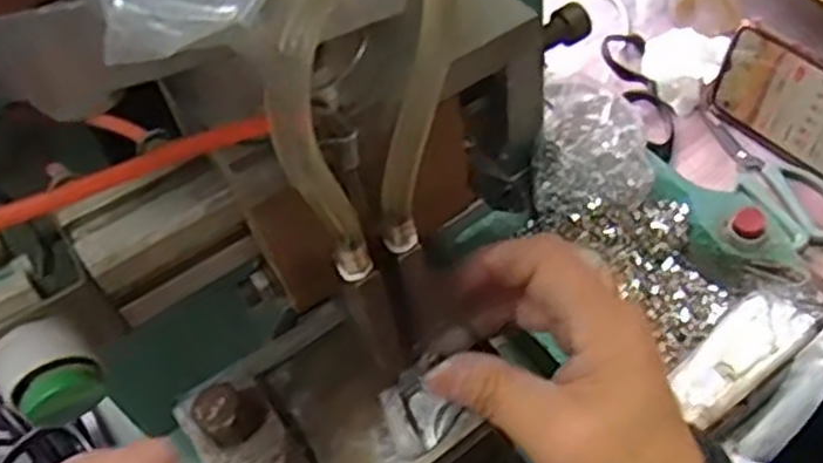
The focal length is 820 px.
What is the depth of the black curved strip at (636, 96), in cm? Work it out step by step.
Opposite edges: (610, 35), (672, 157)
Physical size ≈ 11.0 cm
Size in pixels = √((672 − 610)² + (157 − 35)²) = 137 px
Depth = focal length × physical size / size in pixels = 820 × 11.0 / 137 = 65.8 cm
